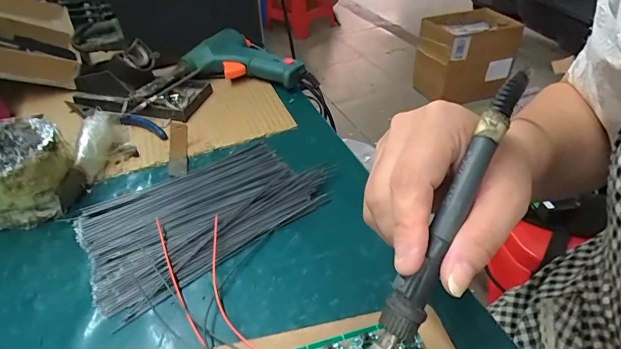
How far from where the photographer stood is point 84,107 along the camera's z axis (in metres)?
0.49

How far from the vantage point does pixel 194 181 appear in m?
0.37

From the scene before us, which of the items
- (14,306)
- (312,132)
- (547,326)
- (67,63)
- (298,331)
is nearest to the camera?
(298,331)

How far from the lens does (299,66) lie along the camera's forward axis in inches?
19.47

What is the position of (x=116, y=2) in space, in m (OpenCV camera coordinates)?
(-0.328, -0.292, 0.674)

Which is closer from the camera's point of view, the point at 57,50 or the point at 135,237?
the point at 135,237

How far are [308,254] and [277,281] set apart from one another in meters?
0.03

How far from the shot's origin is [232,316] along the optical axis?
0.27 m

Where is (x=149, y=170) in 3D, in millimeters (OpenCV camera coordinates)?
(-163, -4, 405)

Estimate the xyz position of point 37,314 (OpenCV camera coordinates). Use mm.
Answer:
(-195, 100, 285)

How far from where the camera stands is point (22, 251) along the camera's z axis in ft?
1.10

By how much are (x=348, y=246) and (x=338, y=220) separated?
0.090 feet

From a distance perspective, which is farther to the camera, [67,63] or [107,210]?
[67,63]

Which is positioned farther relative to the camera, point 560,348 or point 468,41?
point 468,41

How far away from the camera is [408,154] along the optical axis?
0.653 feet

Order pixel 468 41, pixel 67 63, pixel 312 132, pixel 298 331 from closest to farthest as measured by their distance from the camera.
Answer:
pixel 298 331
pixel 312 132
pixel 67 63
pixel 468 41

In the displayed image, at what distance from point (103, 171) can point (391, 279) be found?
298 millimetres

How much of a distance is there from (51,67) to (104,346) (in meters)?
0.42

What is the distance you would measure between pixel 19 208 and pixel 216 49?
296mm

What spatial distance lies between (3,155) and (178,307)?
8.25 inches

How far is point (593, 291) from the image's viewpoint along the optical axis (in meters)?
0.31

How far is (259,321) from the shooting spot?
0.872 feet

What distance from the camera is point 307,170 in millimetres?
367
